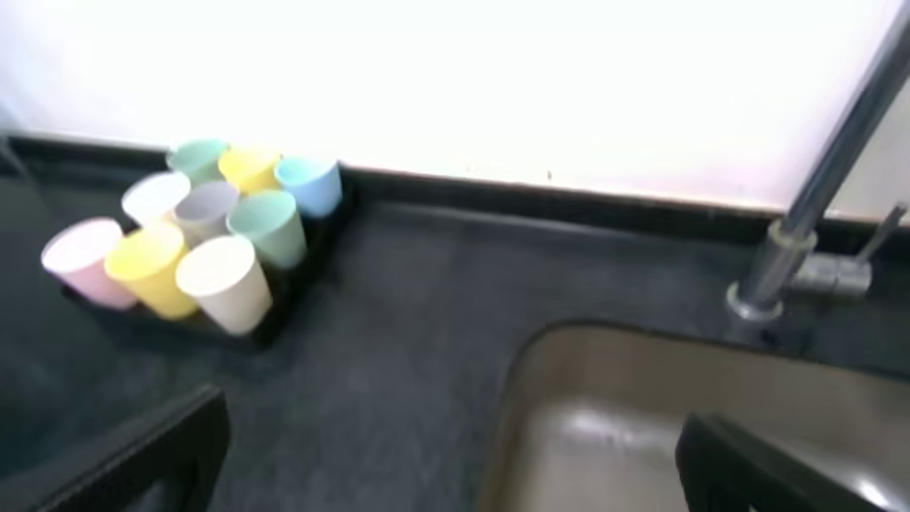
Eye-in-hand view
Does the end effector need a leftward or rightward shift to align with the faucet near (811, 214)?

right

What is the depth gap between the gripper fingertips and the faucet near (811, 214), along the approach direction only? Report lengths in cm.

28.0 cm

